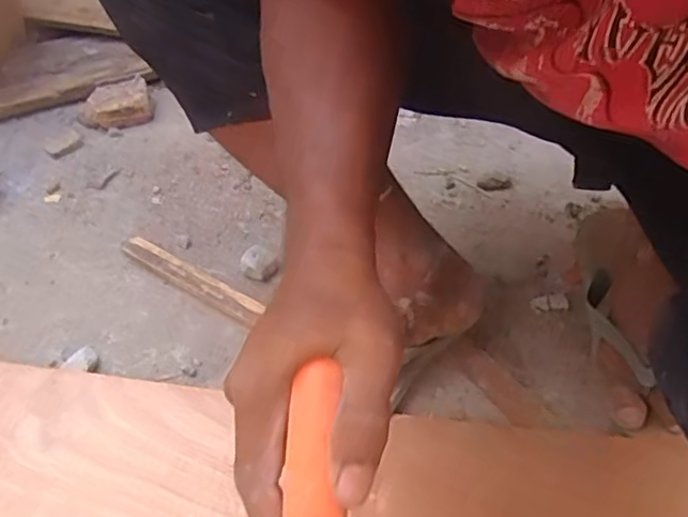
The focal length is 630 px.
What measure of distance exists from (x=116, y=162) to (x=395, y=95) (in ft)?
2.280

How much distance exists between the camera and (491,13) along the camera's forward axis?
340 mm

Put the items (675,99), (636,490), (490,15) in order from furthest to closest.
(636,490)
(490,15)
(675,99)

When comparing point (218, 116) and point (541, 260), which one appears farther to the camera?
point (541, 260)

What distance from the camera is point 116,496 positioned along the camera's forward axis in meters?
0.551

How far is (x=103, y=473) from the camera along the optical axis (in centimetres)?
57.4

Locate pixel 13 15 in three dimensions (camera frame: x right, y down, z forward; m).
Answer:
(-0.588, -0.431, 1.096)

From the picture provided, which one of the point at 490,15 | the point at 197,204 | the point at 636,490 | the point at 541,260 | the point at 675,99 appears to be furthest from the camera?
the point at 197,204

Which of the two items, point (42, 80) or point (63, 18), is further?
point (63, 18)

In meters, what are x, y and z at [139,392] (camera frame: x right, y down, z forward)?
(-0.219, 0.143, 0.661)

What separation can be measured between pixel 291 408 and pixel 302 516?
47 mm

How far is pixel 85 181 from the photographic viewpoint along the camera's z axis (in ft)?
3.093

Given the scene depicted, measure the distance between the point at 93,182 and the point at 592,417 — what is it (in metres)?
0.748

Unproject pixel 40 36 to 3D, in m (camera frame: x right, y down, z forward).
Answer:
(-0.593, -0.431, 1.205)

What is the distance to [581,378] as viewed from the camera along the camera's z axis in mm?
687

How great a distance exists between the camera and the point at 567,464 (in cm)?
60.5

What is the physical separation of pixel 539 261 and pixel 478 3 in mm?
520

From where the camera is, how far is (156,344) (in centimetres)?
72.6

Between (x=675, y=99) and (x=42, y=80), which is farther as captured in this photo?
(x=42, y=80)

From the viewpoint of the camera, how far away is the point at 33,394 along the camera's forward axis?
0.653m

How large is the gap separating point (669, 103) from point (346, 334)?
0.166 metres

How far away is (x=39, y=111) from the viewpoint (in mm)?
1076

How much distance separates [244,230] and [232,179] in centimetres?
11.3
